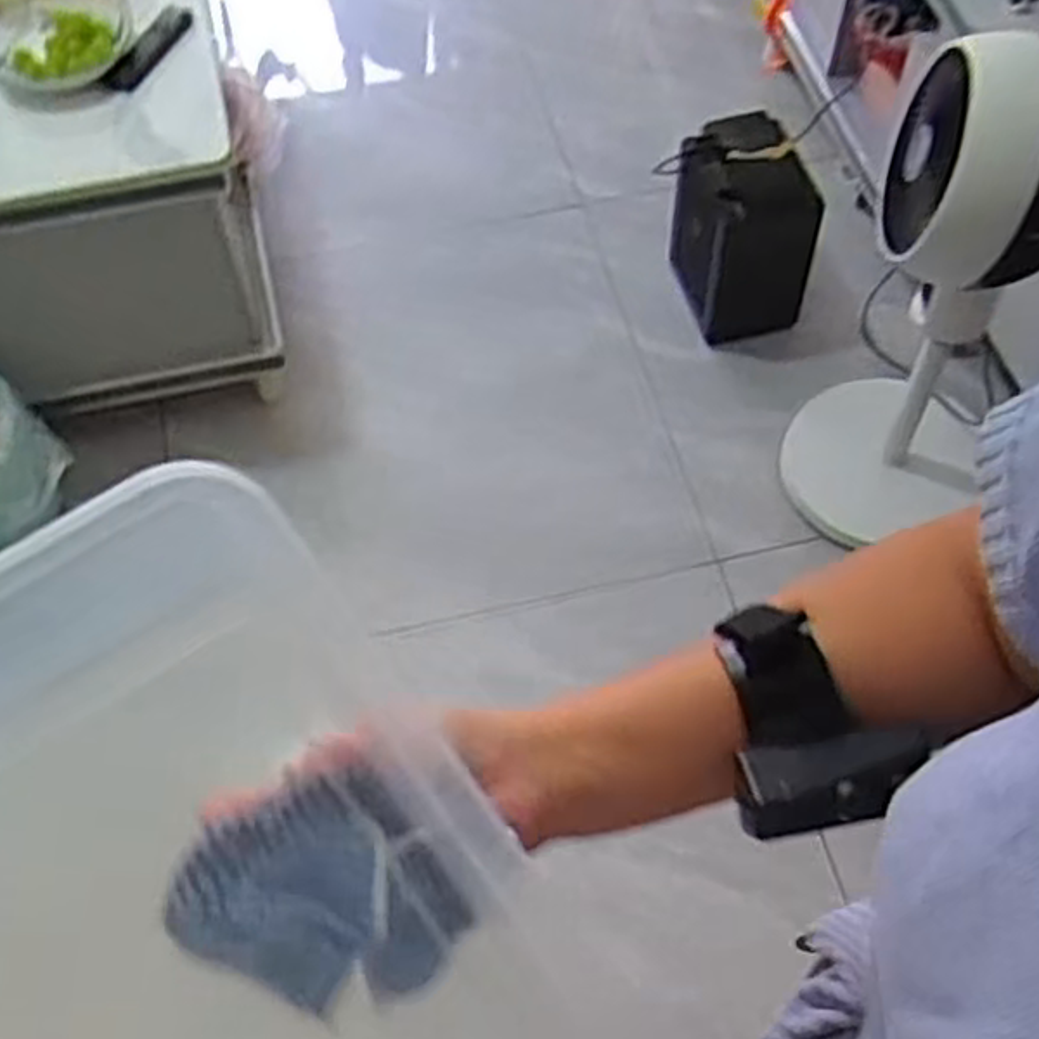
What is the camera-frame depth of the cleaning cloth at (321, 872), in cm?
44.0
